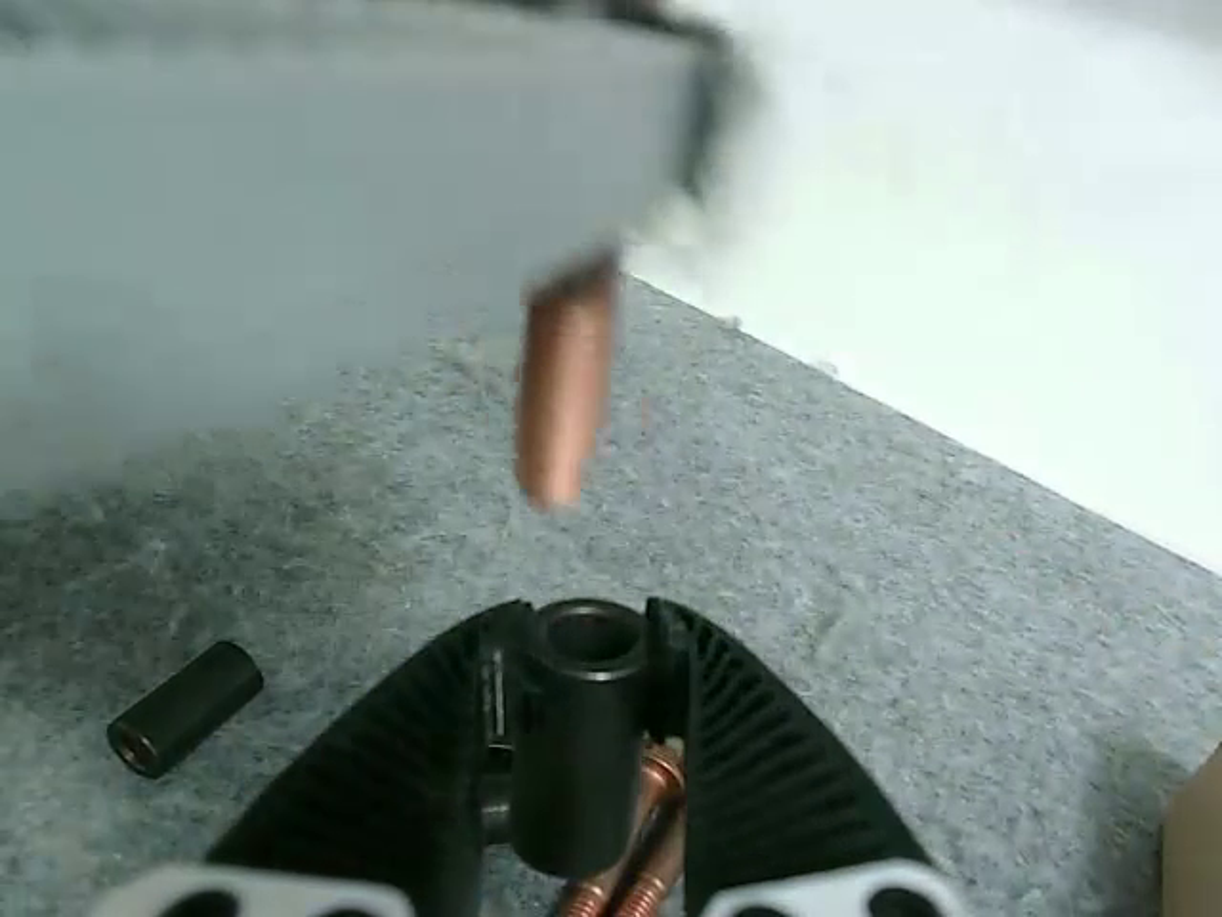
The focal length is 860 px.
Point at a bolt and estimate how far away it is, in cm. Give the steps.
Location: (568, 392)
Opposite edges: (518, 375), (609, 387)
Size in the image = √((609 - 518)² + (387 - 375)²) = 92 px
Actual size ≈ 1.0 cm
Distance = focal length × actual size / size in the image = 860 × 1.0 / 92 = 9.3 cm
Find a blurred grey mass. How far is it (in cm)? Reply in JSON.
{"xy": [346, 172], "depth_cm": 4.6}
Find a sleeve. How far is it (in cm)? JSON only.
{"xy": [577, 717], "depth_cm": 11.4}
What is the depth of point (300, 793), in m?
0.084
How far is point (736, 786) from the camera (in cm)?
9.0
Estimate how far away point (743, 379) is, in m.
0.462
